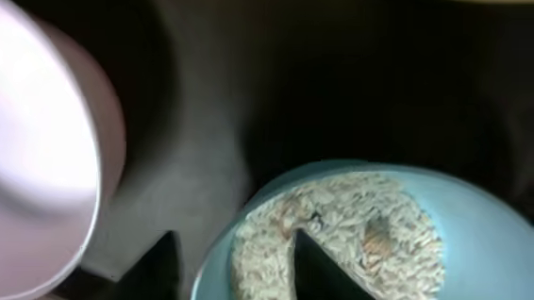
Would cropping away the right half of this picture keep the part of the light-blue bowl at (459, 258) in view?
no

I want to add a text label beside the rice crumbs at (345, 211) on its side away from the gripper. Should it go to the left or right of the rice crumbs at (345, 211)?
right

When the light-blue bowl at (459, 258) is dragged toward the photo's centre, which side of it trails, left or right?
right

